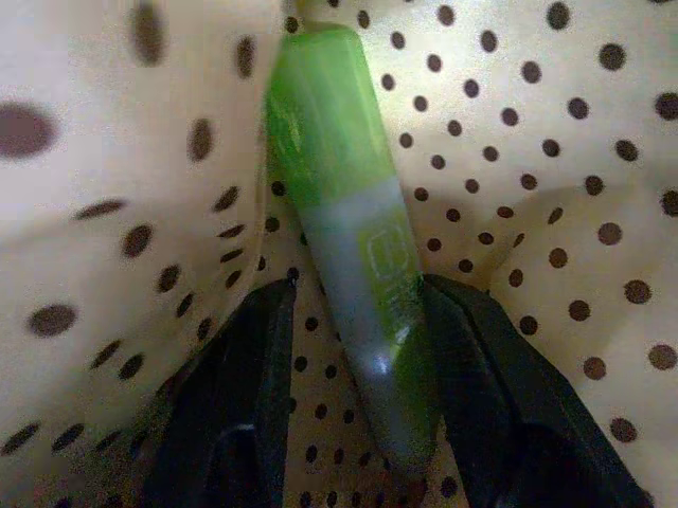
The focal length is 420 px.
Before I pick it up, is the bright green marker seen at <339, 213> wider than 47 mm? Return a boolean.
false
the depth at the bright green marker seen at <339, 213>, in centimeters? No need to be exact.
approximately 9 cm
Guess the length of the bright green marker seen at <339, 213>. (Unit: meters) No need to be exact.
approximately 0.10 m
